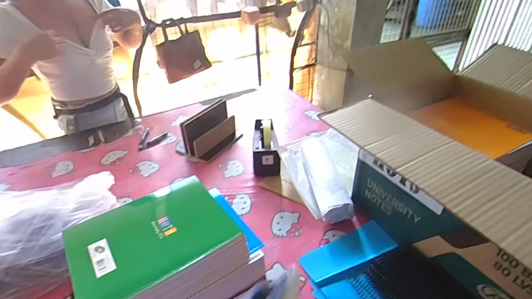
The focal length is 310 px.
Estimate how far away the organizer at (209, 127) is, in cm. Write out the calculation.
Edges: (176, 152), (234, 116)
Real span ≈ 22.3 cm
Apparent span = √((234 - 176)² + (152 - 116)²) = 68 px
Depth = focal length · real span / apparent span = 310 · 22.3 / 68 = 101.7 cm
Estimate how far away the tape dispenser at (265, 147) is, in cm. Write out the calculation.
Edges: (265, 119), (266, 177)
Real span ≈ 17.5 cm
Apparent span = √((266 - 265)² + (177 - 119)²) = 58 px
Depth = focal length · real span / apparent span = 310 · 17.5 / 58 = 93.5 cm
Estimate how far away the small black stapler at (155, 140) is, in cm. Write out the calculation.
Edges: (138, 147), (167, 132)
Real span ≈ 11.6 cm
Apparent span = √((167 - 138)² + (147 - 132)²) = 33 px
Depth = focal length · real span / apparent span = 310 · 11.6 / 33 = 109.0 cm
